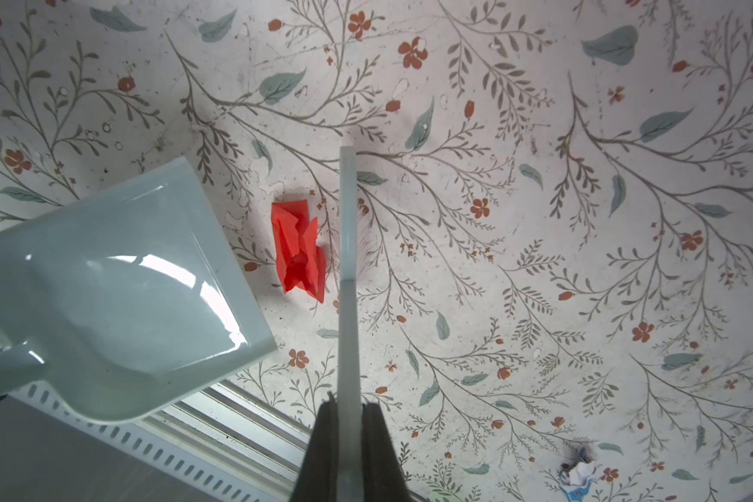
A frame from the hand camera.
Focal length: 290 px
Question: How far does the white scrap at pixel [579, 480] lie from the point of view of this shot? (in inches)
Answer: Approx. 10.9 in.

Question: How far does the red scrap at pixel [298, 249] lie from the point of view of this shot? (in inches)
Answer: Approx. 8.4 in.

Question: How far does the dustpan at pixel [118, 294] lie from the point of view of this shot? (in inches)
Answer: Approx. 7.5 in.

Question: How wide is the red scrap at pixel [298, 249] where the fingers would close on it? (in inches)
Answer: Approx. 1.4 in.

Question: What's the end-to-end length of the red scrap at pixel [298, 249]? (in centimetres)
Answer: Approx. 6.2 cm.

